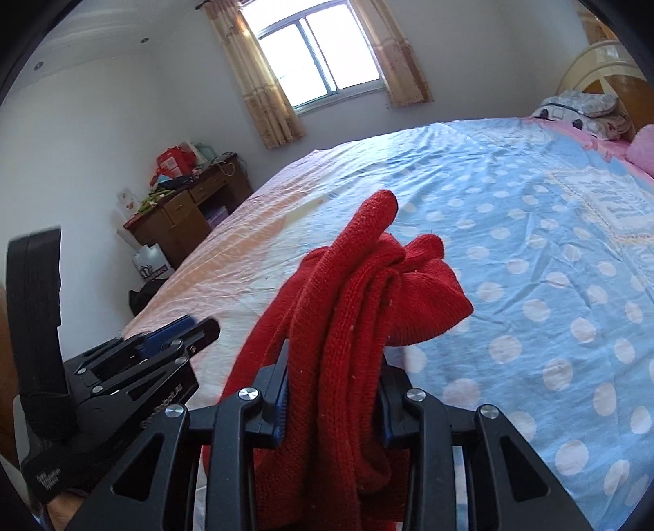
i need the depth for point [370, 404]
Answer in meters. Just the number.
0.08
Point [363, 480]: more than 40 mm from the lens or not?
Yes
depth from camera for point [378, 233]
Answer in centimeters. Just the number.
10
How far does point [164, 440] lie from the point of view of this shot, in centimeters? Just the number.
5
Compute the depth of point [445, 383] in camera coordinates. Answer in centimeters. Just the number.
17
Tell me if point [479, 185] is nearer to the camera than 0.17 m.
No
